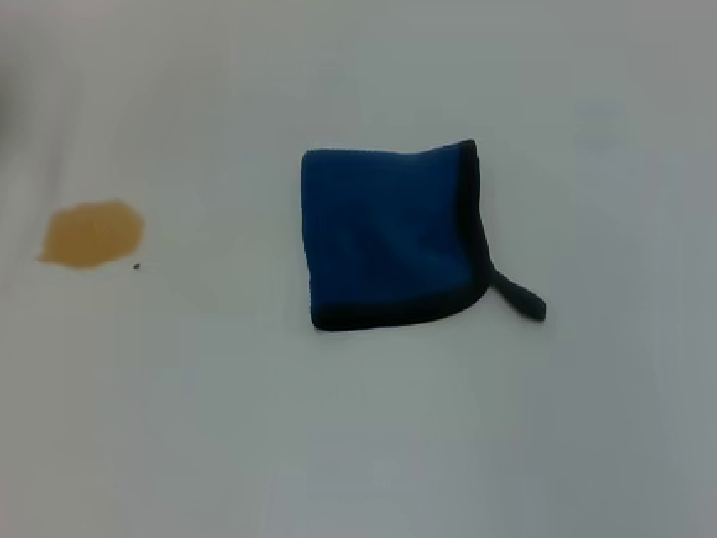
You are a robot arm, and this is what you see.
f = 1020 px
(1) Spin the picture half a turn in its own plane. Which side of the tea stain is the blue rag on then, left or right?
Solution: left
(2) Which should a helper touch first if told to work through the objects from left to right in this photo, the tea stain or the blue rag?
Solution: the tea stain
